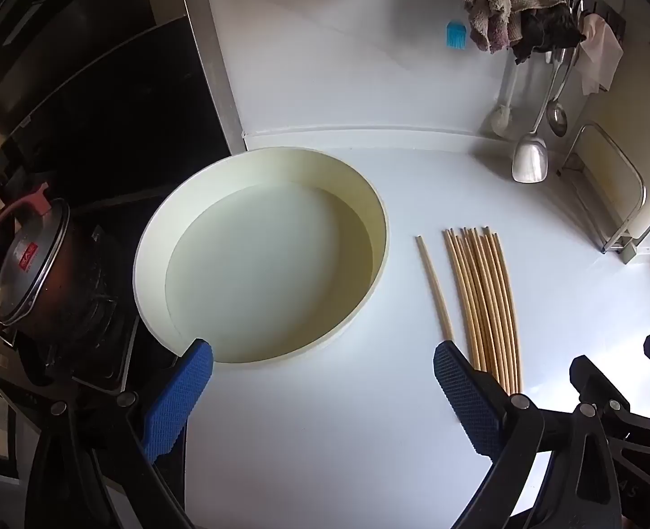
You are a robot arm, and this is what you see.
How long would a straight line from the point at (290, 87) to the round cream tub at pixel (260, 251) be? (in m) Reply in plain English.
About 0.279 m.
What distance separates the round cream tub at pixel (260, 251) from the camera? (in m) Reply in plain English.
It's about 0.325 m away.
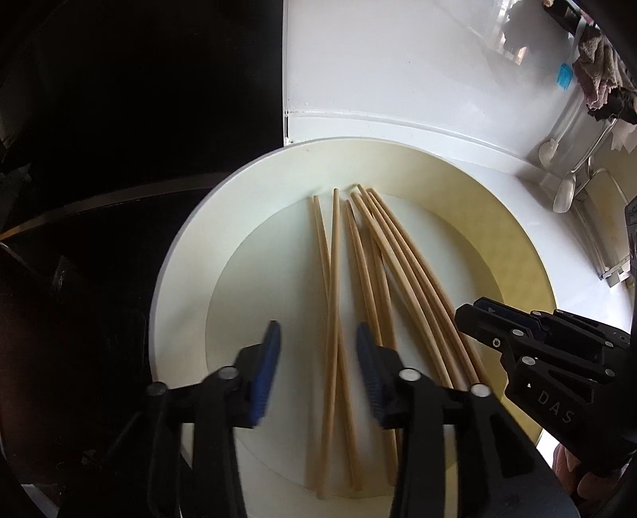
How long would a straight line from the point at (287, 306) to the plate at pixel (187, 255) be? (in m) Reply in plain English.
About 0.077 m.
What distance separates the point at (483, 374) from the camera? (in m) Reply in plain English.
It's about 0.149 m away.
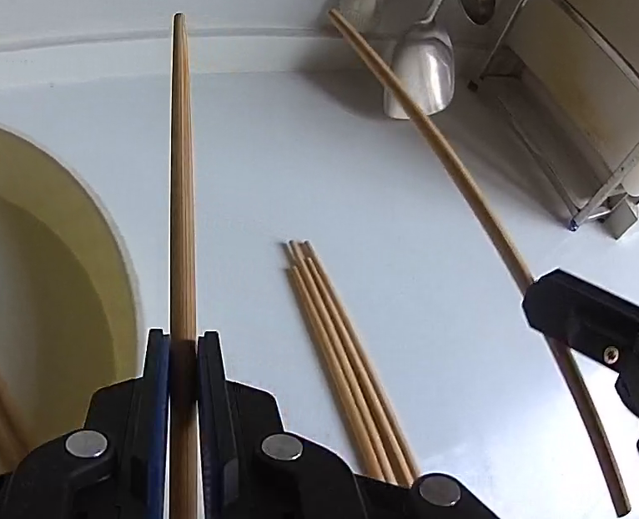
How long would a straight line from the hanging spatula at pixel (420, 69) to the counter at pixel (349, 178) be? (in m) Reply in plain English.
About 0.127 m.
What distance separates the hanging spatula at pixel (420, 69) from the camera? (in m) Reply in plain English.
It's about 0.445 m away.
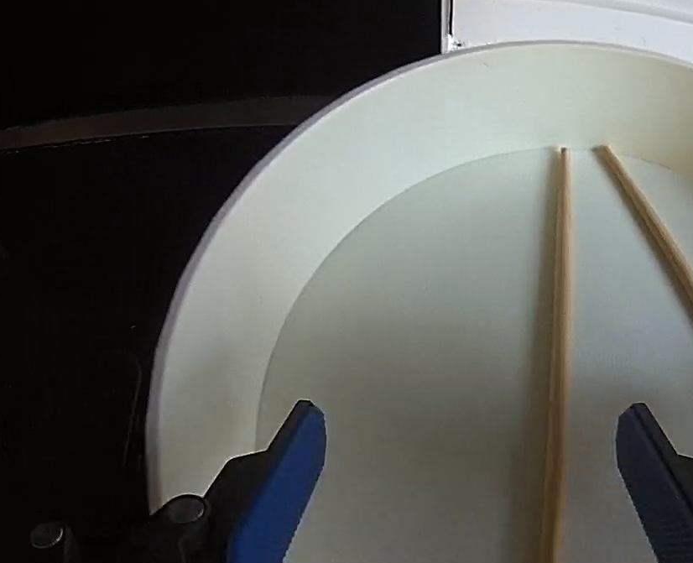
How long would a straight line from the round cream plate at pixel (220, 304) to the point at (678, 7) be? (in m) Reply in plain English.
About 0.326 m.
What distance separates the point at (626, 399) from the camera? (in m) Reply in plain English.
It's about 0.162 m away.
